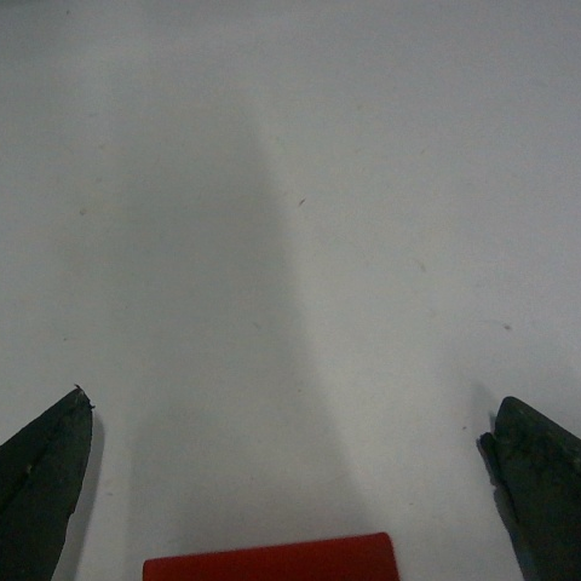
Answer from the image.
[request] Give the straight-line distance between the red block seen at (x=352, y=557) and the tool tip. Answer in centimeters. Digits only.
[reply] 3.0
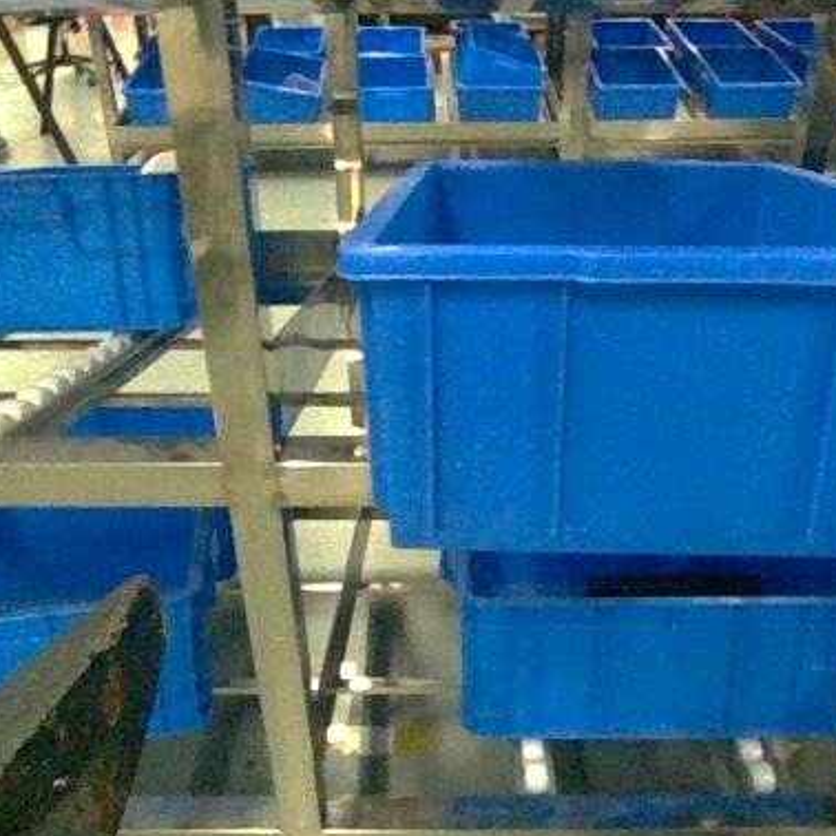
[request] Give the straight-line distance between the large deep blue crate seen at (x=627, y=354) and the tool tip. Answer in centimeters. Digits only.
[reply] 36.3
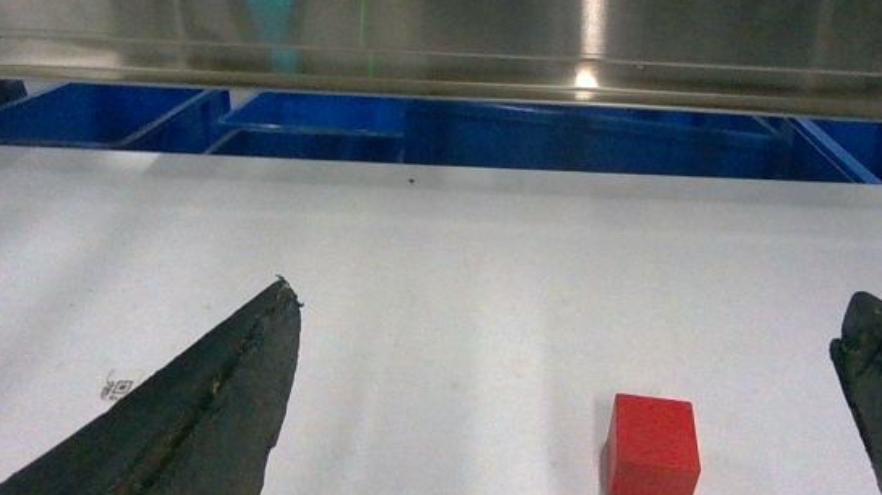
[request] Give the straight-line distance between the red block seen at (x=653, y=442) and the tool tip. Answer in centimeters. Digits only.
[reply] 21.0
